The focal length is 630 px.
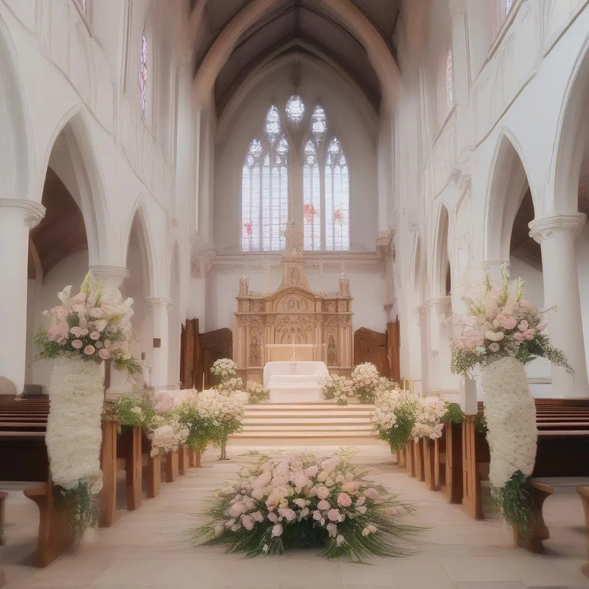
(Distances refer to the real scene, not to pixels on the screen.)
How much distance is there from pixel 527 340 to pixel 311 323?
14.6 m

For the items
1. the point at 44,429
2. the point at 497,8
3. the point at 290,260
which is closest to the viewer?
the point at 44,429

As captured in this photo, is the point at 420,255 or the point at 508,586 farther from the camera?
the point at 420,255

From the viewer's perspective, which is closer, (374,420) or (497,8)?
(374,420)

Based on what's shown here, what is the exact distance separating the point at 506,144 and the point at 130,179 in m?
7.02

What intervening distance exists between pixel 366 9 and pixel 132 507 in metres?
17.6

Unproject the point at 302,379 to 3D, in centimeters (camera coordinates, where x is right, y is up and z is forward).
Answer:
(18, -198, 1448)

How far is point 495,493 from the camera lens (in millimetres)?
4504

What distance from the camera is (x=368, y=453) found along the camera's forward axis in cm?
973

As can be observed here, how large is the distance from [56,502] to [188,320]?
14.5 metres

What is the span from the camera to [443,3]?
14.1 meters

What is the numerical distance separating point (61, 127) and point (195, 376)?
12095 millimetres

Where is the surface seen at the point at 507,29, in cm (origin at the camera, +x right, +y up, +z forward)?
(341, 425, 1004)

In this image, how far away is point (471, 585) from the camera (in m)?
3.57

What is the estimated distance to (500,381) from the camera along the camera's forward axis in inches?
183

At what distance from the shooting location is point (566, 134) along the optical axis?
796 cm

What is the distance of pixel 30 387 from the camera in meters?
15.9

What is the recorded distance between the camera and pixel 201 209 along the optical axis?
21.0 metres

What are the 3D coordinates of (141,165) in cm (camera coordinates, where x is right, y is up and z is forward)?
(-321, 269, 1310)

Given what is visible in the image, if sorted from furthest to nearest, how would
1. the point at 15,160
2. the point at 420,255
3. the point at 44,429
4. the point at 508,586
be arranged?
the point at 420,255 > the point at 15,160 > the point at 44,429 > the point at 508,586

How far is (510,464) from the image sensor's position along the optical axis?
4.44m

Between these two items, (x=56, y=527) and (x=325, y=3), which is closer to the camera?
(x=56, y=527)

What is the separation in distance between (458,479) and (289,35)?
2048cm
